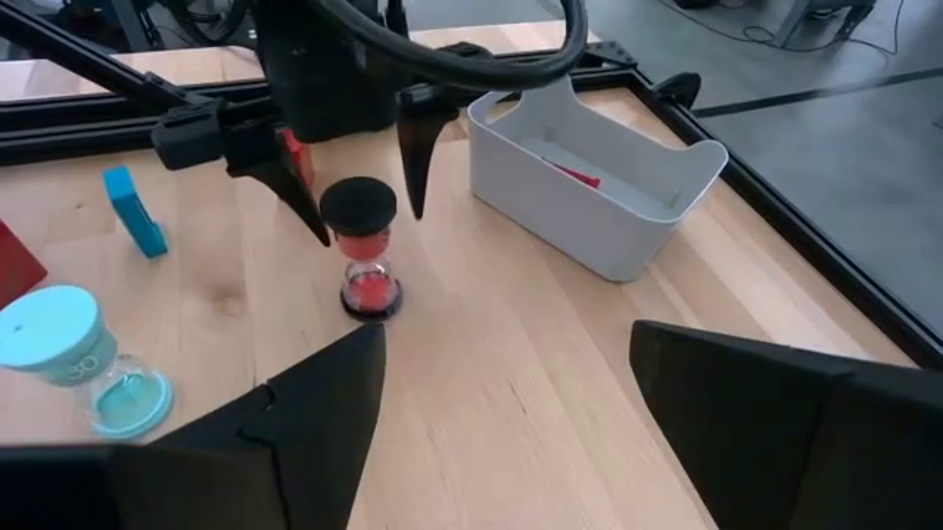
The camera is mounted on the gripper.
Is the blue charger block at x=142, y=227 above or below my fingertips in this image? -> Above.
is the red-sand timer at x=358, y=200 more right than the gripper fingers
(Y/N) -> N.
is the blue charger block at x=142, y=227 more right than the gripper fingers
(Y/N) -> N.
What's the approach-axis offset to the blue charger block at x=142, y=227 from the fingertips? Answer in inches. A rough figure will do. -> 9 inches.
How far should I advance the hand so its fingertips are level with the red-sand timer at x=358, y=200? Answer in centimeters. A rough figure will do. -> 19 centimeters.
